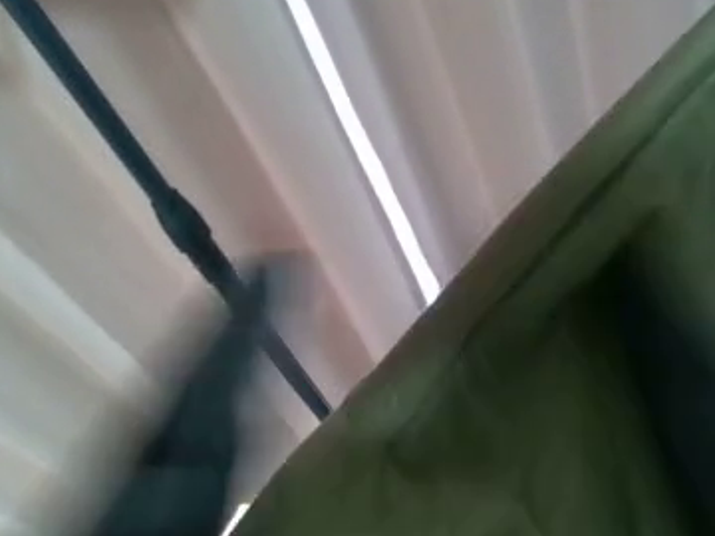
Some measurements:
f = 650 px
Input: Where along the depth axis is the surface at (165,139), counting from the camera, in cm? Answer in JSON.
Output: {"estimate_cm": 70.9}
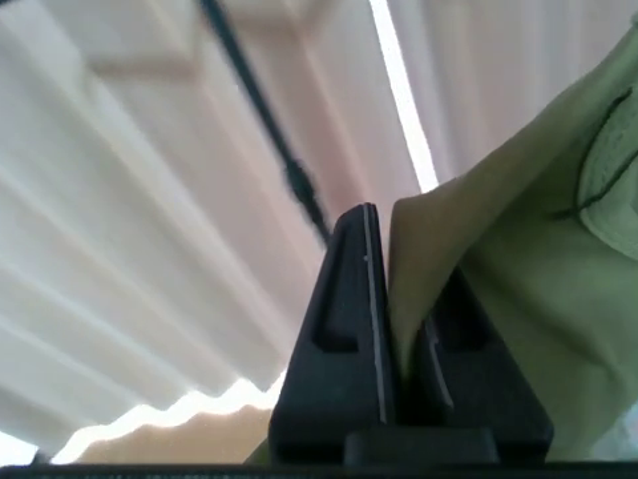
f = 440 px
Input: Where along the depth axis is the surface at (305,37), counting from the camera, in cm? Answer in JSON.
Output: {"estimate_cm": 62.8}
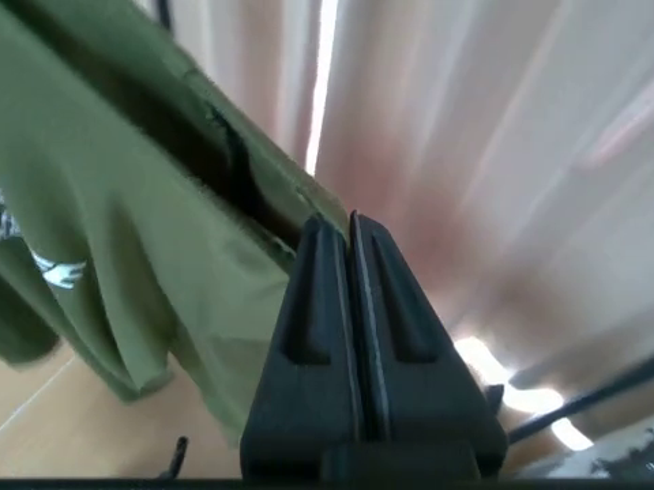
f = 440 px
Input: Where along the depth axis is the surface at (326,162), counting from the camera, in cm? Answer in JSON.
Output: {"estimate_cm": 81.4}
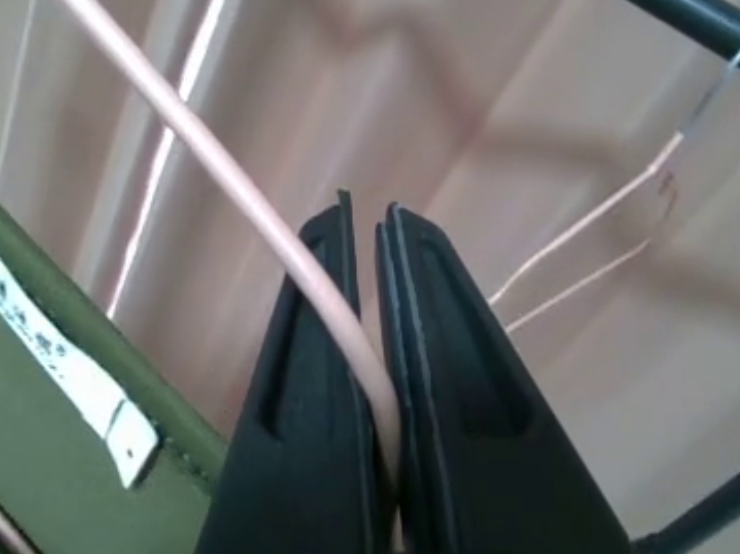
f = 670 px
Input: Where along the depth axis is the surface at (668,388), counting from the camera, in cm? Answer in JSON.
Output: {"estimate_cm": 63.4}
